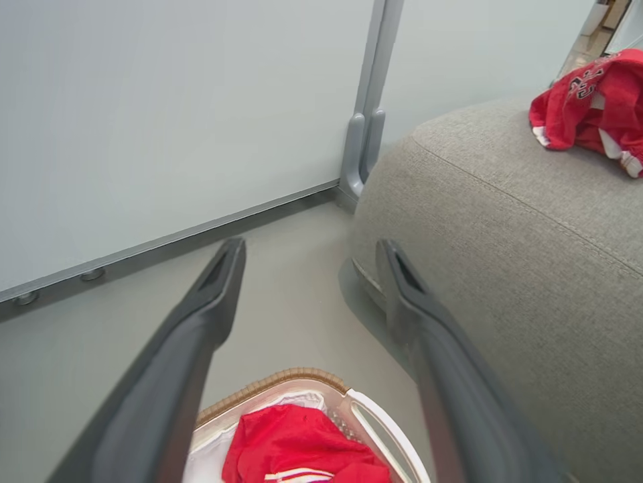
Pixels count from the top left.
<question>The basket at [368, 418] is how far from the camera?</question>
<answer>The camera is 33.5 centimetres from the basket at [368, 418].</answer>
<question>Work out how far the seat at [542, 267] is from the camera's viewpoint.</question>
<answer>I'd say 31.5 centimetres.</answer>
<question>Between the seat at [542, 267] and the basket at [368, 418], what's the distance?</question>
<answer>22.2 centimetres</answer>
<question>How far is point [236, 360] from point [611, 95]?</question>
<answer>Estimated: 55.0 centimetres.</answer>
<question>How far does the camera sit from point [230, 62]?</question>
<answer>46.0 centimetres from the camera.</answer>
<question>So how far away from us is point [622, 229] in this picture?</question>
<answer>29.7 centimetres from the camera.</answer>
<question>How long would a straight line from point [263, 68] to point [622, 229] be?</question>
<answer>Close to 48.6 centimetres.</answer>
